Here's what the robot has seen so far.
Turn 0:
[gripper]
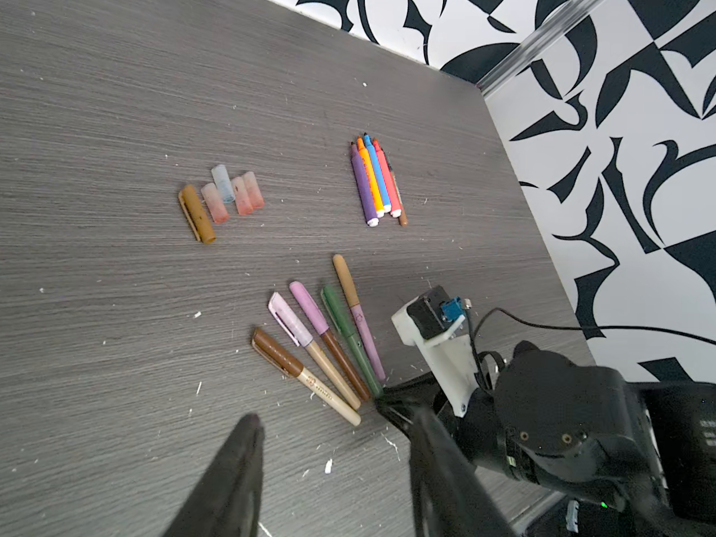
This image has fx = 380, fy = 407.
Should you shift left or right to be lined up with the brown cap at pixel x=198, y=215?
Left

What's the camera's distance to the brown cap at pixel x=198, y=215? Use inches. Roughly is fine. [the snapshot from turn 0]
About 14 inches

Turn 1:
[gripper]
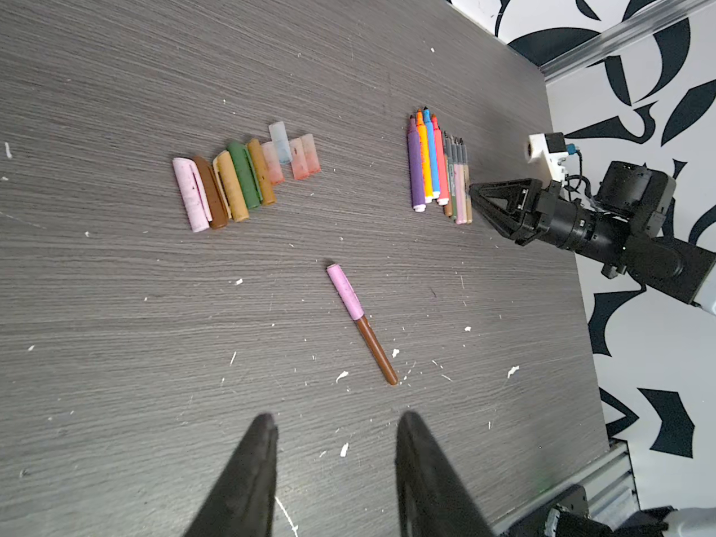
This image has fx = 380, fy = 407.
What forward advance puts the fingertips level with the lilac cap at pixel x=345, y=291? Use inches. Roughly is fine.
About 10 inches

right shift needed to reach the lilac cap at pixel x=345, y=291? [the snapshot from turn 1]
Yes

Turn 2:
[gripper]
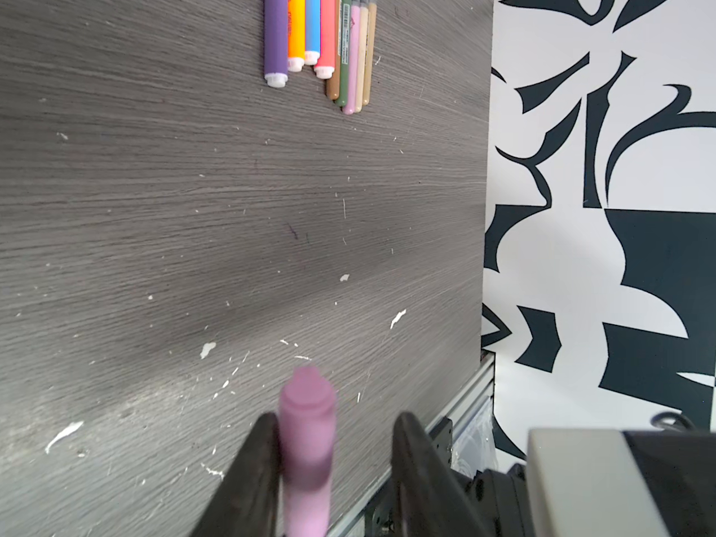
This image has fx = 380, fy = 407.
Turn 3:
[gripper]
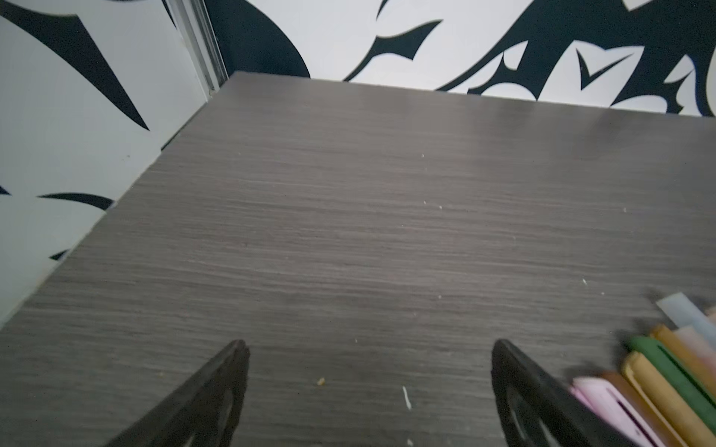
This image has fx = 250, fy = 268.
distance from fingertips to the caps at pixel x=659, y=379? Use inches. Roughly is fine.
About 7 inches

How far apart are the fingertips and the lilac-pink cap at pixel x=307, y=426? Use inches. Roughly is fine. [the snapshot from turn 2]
About 1 inch

